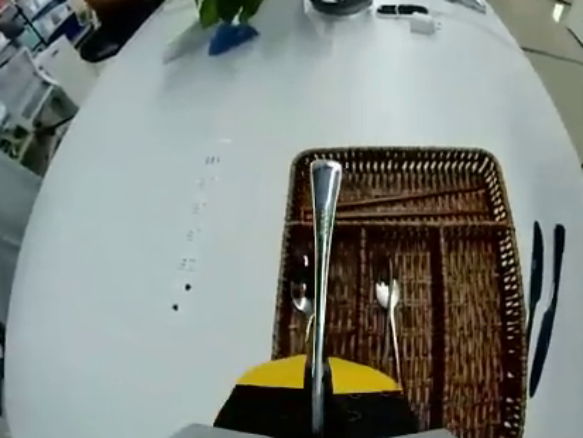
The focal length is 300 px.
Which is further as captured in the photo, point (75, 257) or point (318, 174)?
point (75, 257)

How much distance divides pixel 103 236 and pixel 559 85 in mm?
2253

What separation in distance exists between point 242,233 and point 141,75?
0.59 m

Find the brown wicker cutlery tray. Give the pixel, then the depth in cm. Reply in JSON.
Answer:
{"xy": [473, 270], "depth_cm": 29.1}

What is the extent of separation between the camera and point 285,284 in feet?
1.00

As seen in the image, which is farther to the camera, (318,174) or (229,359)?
(229,359)

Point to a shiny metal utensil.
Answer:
(325, 256)

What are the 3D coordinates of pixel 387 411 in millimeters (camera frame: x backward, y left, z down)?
(-67, -25, 54)

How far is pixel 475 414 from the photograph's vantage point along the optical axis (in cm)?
22.6

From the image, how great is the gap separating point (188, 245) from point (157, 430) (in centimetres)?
27.4

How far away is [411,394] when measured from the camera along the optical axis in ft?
0.84

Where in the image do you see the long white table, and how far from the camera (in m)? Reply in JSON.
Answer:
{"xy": [205, 214], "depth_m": 0.417}

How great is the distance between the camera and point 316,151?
35.0cm

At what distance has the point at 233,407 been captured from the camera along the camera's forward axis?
72mm

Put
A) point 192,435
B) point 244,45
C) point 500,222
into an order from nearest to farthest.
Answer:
point 192,435, point 500,222, point 244,45

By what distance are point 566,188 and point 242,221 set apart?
478mm

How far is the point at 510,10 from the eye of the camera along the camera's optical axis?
1.48 meters

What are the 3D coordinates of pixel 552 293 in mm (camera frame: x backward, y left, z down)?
(-253, -317, 95)

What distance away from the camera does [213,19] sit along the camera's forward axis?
0.45 metres

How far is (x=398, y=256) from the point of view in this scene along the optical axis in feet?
1.04
